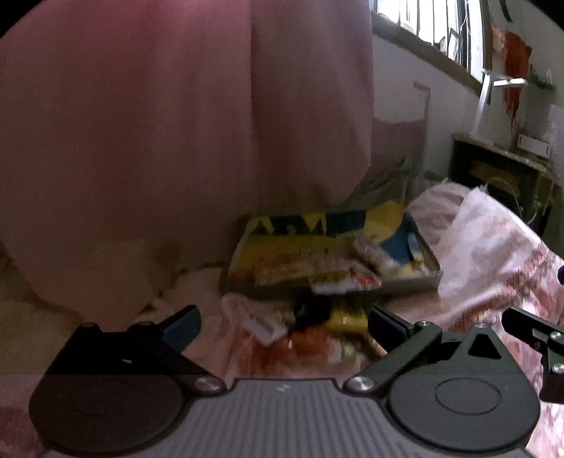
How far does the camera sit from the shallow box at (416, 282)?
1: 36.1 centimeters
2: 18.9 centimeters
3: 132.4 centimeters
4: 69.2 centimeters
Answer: 1: 36.1 centimeters
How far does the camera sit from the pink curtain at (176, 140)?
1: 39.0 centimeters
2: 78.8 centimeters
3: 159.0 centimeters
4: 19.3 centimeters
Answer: 1: 39.0 centimeters
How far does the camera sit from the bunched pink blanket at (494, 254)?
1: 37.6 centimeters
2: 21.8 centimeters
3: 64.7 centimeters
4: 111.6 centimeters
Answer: 1: 37.6 centimeters
